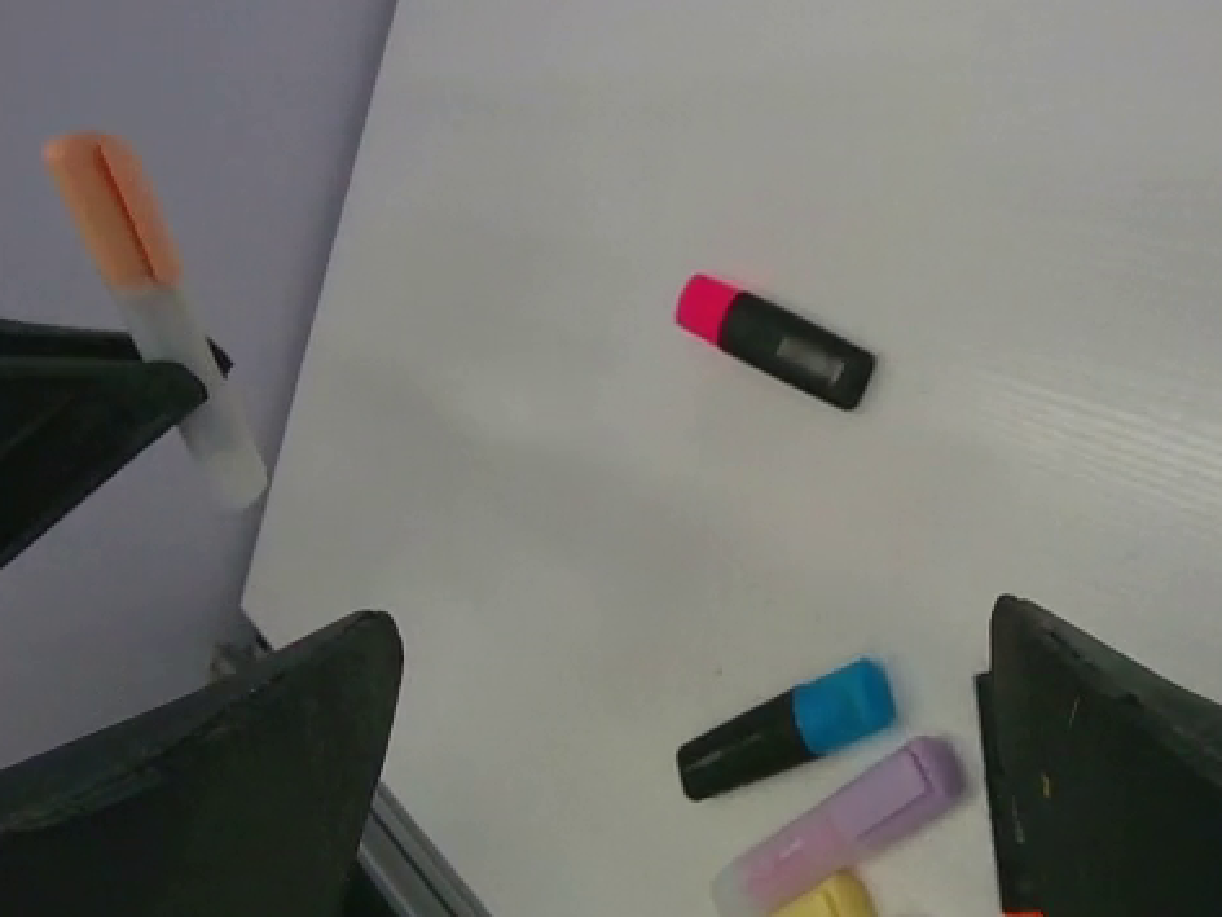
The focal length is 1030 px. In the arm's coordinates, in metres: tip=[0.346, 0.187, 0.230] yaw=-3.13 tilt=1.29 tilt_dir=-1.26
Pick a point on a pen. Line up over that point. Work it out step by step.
Pen: pixel (97, 174)
Going straight down, the gripper lands at: (1216, 703)
Error right in the image ≈ -0.186 m
Error up in the image ≈ 0.142 m
Image right, in the arm's axes = (cos(yaw), sin(yaw)) = (cos(-3.13), sin(-3.13)) = (-1.000, -0.012)
Image up, in the arm's axes = (-sin(yaw), cos(yaw)) = (0.012, -1.000)
Move = error right * image right + error up * image up = -0.186 * (-1.000, -0.012) + 0.142 * (0.012, -1.000) = (0.188, -0.140) m
New position = tip + move = (0.346, 0.187) + (0.188, -0.140) = (0.534, 0.047) m
Length of the move = sqrt(0.188^2 + (-0.140)^2) = 0.234 m
Lined up before moving (within 0.02 m)? 0.234 >= 0.02, so no
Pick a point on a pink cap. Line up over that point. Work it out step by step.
Pink cap: pixel (708, 299)
Going straight down, the gripper lands at: (1216, 703)
Error right in the image ≈ -0.177 m
Error up in the image ≈ 0.181 m
Image right, in the arm's axes = (cos(yaw), sin(yaw)) = (cos(-3.13), sin(-3.13)) = (-1.000, -0.012)
Image up, in the arm's axes = (-sin(yaw), cos(yaw)) = (0.012, -1.000)
Move = error right * image right + error up * image up = -0.177 * (-1.000, -0.012) + 0.181 * (0.012, -1.000) = (0.179, -0.179) m
New position = tip + move = (0.346, 0.187) + (0.179, -0.179) = (0.525, 0.008) m
Length of the move = sqrt(0.179^2 + (-0.179)^2) = 0.253 m
Lined up before moving (within 0.02 m)? 0.253 >= 0.02, so no
